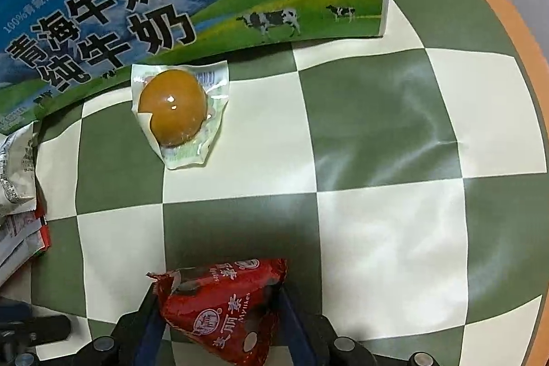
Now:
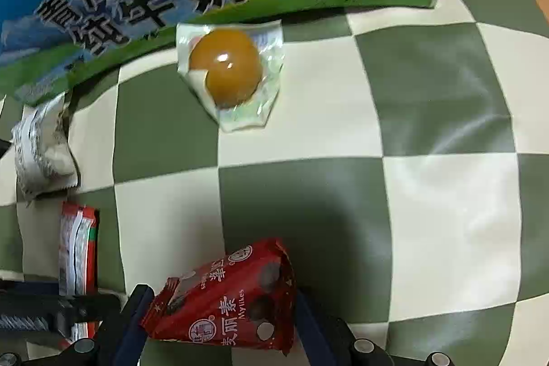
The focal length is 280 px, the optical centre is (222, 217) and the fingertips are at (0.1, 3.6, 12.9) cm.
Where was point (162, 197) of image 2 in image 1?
[115, 230]
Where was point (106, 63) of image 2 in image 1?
[70, 98]
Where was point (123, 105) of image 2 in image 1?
[85, 139]
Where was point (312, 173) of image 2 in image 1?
[248, 210]
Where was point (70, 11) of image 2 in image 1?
[37, 50]
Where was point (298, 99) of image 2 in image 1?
[240, 136]
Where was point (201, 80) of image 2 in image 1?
[147, 122]
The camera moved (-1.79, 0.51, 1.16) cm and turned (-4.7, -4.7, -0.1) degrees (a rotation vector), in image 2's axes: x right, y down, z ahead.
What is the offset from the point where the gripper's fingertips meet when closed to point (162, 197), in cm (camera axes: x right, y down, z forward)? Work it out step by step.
In image 1: (115, 230)
Lens distortion: too large to triangulate
Estimated depth ~ 15.6 cm
Right of the camera = (x - centre x) * depth / focal length = (162 - 222) * 15.6 / 280 = -3.3 cm
Down from the camera = (y - centre y) * depth / focal length = (197 - 217) * 15.6 / 280 = -1.1 cm
Offset = (right, down, depth) - fingertips = (-3.3, -1.1, 15.6) - (0.1, 3.6, 12.9) = (-3.4, -4.7, 2.7) cm
If I closed now, would that point be between the fingertips? no
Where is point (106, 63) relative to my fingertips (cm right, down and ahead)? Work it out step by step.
In image 1: (70, 98)
Lens distortion: too large to triangulate
Estimated depth ~ 17.2 cm
Right of the camera ~ -8.6 cm
Down from the camera ~ -11.5 cm
Offset = (right, down, depth) - fingertips = (-8.6, -11.5, 17.2) - (0.1, 3.6, 12.9) = (-8.7, -15.1, 4.3) cm
If I closed now, would that point be between the fingertips? no
